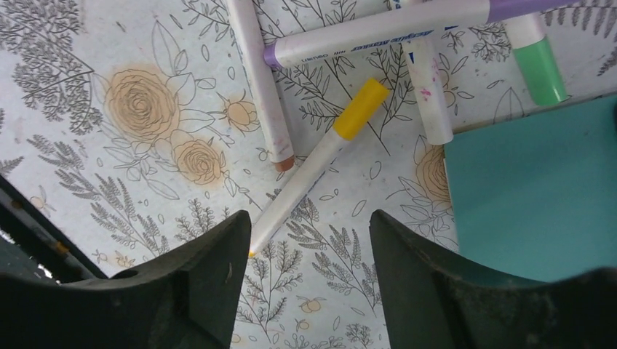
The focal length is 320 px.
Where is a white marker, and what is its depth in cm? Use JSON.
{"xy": [243, 16], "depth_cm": 13.9}
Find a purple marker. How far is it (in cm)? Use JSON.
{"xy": [393, 27], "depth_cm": 12.4}
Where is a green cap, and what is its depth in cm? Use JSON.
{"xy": [534, 56], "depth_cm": 13.4}
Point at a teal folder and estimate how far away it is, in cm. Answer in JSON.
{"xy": [532, 165], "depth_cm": 15.8}
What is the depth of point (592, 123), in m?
0.148
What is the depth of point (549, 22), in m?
0.137
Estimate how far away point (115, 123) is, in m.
0.173
